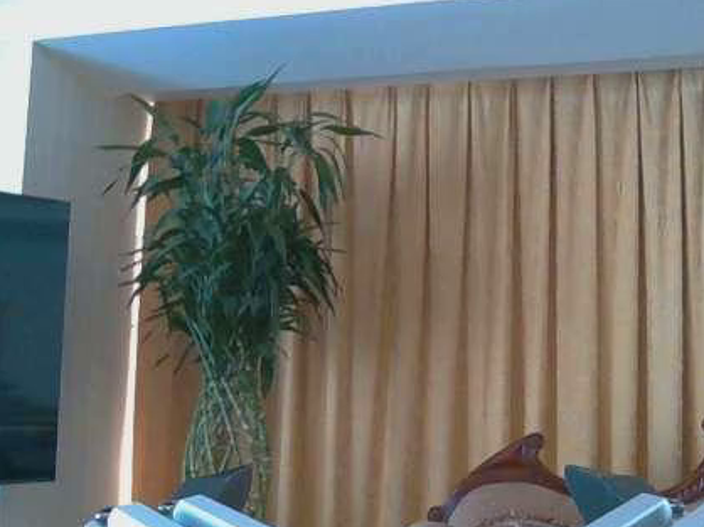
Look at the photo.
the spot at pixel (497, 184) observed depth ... 2.83 m
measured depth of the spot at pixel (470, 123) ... 2.90 m
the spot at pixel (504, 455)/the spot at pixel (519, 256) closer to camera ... the spot at pixel (504, 455)
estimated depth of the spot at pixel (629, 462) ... 2.46 m
